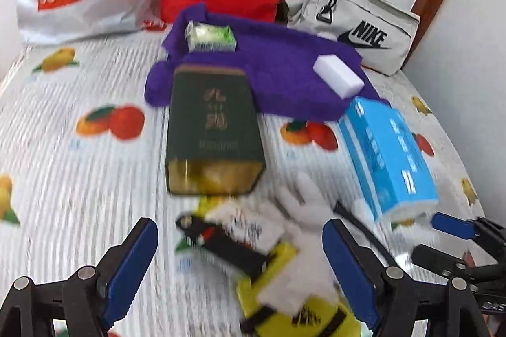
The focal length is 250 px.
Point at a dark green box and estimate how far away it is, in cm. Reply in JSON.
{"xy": [212, 128], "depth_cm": 20.2}
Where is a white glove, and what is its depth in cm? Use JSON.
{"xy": [299, 239], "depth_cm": 19.5}
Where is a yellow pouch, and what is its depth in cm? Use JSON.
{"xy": [297, 324], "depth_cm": 14.8}
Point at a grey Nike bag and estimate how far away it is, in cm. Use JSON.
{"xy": [354, 22], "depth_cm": 41.8}
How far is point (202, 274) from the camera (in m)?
0.189
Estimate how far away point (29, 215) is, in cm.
17.3
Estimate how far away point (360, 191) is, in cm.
28.2
